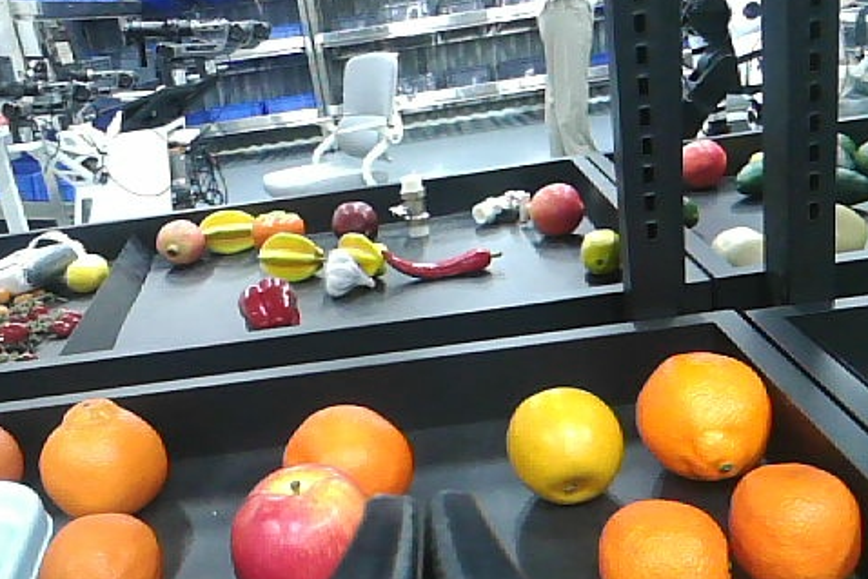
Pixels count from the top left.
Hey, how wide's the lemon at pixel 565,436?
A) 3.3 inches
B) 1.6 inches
A
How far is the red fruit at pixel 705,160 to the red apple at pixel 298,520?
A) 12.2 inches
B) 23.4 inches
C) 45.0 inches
C
